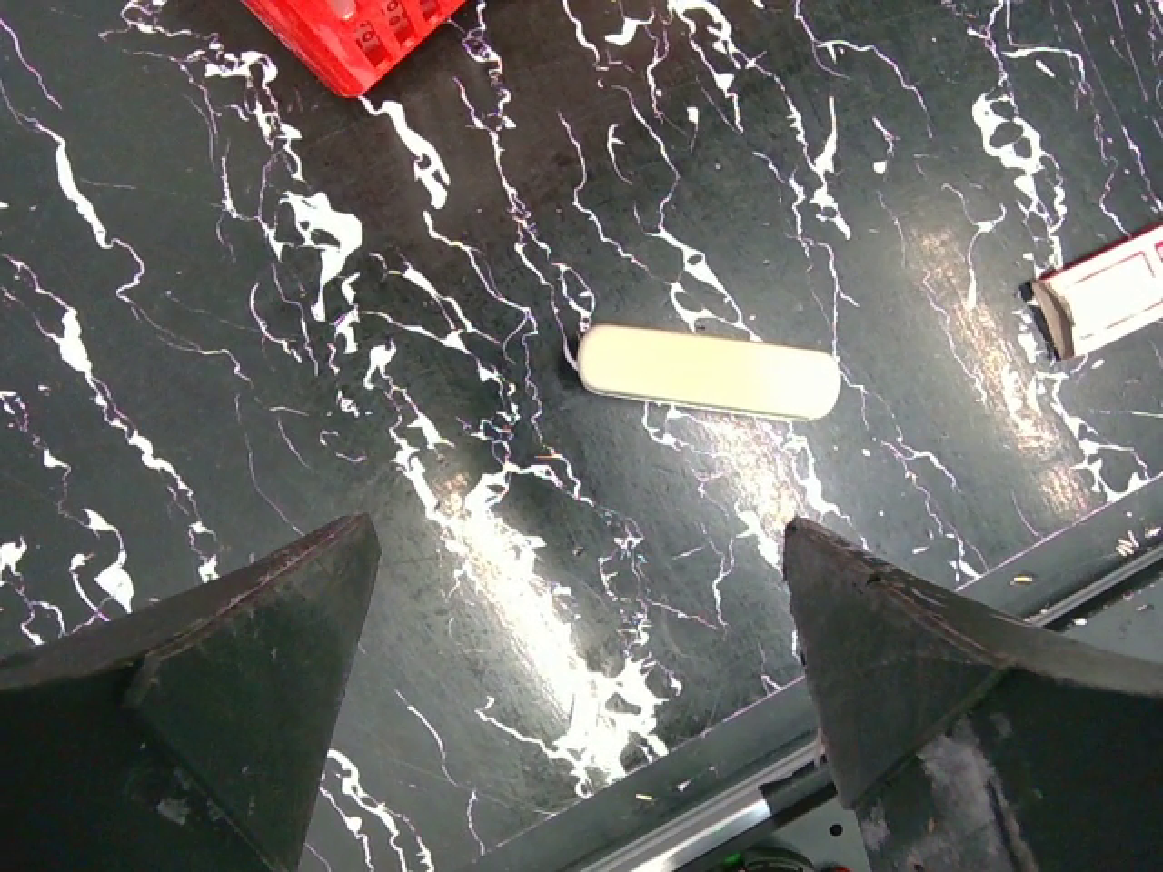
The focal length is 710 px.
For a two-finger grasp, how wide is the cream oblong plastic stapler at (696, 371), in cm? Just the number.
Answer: 2.9
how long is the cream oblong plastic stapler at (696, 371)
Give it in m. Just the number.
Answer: 0.103
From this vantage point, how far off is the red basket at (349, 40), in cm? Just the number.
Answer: 25.9
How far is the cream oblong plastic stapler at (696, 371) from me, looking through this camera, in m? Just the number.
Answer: 0.281
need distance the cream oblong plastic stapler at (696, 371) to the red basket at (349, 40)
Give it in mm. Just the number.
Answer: 179
